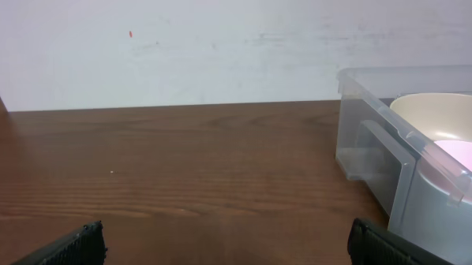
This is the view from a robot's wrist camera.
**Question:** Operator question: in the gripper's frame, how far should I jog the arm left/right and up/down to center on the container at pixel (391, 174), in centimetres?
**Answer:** Move the gripper 18.8cm right and 8.3cm down.

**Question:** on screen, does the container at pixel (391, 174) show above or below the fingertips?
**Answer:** In the camera image, the container at pixel (391, 174) is above the fingertips.

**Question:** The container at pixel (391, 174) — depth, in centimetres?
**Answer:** Estimated at 28.1cm.

